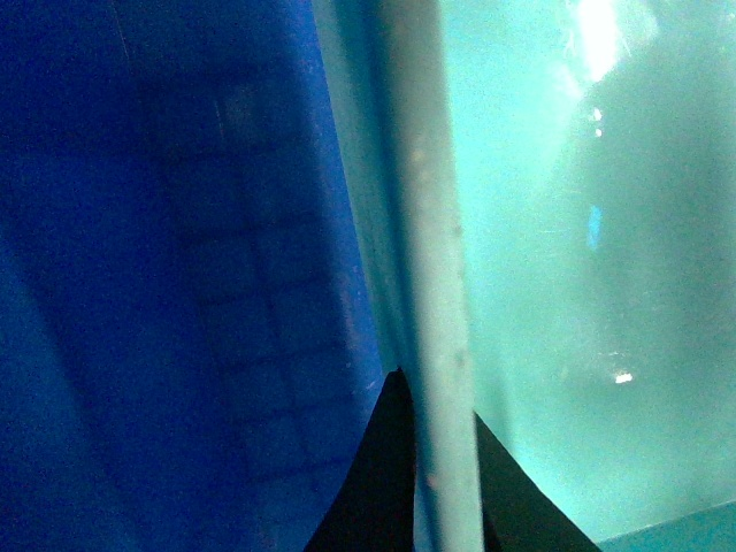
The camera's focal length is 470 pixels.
Prompt: What's the depth of pixel [545, 298] in this frame (cm)? Number only.
Response: 15.3

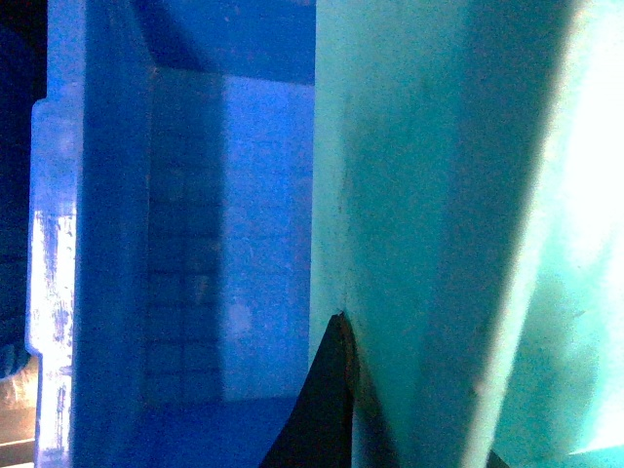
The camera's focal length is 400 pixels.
Prompt: What's the depth of pixel [91, 311] in this frame (cm)? Number only.
Response: 19.7

